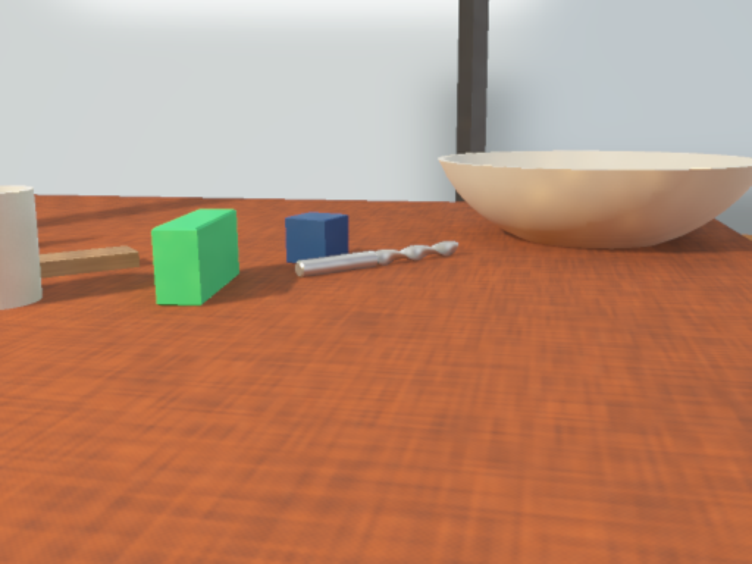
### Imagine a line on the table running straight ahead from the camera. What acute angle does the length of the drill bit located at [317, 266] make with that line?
about 55°

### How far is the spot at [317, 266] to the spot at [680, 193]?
about 6.1 inches

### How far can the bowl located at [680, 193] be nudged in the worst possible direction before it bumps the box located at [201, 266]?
about 4.4 inches

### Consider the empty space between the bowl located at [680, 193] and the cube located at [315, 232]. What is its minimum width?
about 2.4 inches

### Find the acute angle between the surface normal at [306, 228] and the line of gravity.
about 90°

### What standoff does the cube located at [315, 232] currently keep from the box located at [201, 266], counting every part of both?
about 1.1 inches

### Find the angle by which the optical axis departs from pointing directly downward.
about 77°

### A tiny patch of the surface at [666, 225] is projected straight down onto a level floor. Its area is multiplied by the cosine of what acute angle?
about 40°

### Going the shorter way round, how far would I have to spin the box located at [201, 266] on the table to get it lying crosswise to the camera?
about 86°

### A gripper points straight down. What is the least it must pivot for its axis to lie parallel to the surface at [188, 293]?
about 0°

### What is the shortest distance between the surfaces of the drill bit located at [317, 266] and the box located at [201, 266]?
about 0.9 inches

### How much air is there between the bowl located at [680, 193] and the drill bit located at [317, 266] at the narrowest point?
about 1.1 inches

